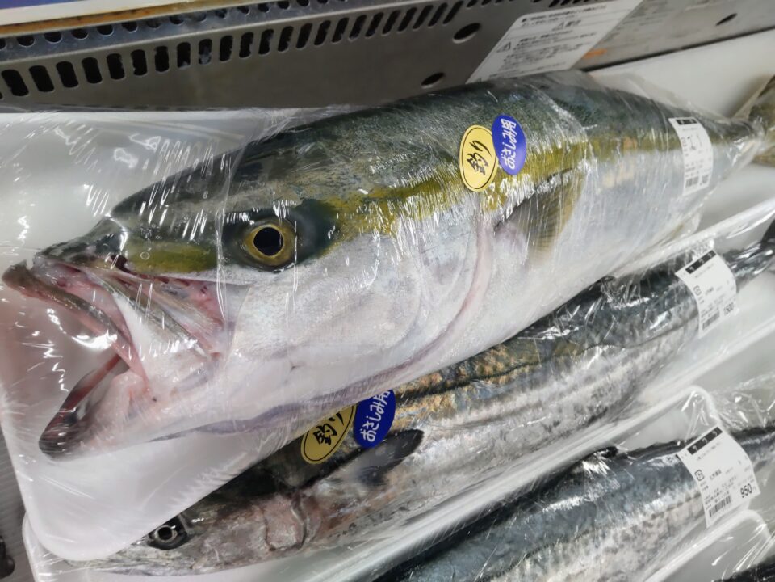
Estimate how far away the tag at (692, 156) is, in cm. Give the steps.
Edge pixels: (687, 117), (700, 190)
Actual size ≈ 6.0 cm
Size in pixels = √((700 - 687)² + (190 - 117)²) = 74 px
Focal length ≈ 540 px
Depth = focal length · actual size / size in pixels = 540 · 6.0 / 74 = 43.8 cm
